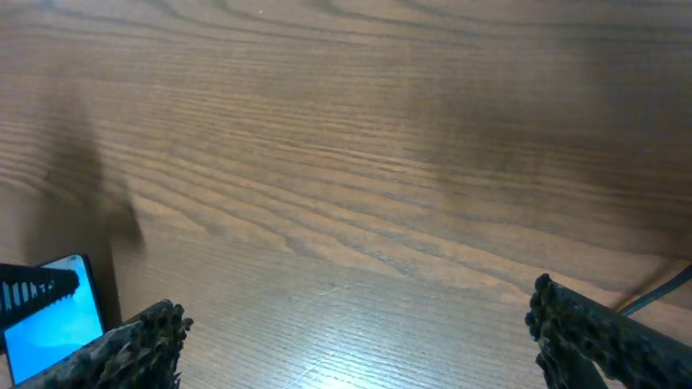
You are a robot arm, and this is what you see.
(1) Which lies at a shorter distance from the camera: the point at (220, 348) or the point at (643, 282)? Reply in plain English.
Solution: The point at (643, 282) is closer to the camera.
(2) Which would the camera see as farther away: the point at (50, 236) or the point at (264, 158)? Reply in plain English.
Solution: The point at (50, 236), I'd say.
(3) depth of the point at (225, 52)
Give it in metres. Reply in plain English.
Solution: The point at (225, 52) sits about 0.355 m away.
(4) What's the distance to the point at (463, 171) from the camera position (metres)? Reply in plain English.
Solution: The point at (463, 171) sits about 0.264 m away.
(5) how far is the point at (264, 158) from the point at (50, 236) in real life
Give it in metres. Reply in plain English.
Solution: It comes to 0.260 m.
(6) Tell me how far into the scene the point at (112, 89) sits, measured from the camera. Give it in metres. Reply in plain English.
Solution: It's 0.391 m away.
